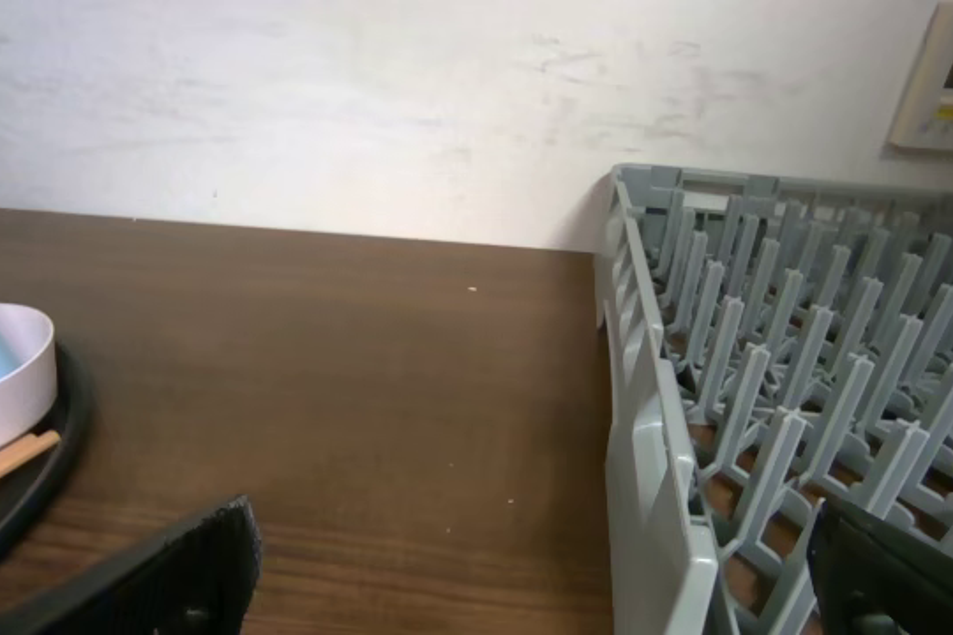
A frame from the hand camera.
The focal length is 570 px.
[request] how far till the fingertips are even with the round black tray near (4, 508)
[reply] 14.3 cm ahead.
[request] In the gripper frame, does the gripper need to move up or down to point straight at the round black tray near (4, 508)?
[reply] It's down.
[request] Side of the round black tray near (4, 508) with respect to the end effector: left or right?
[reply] Pretty sure it's left.
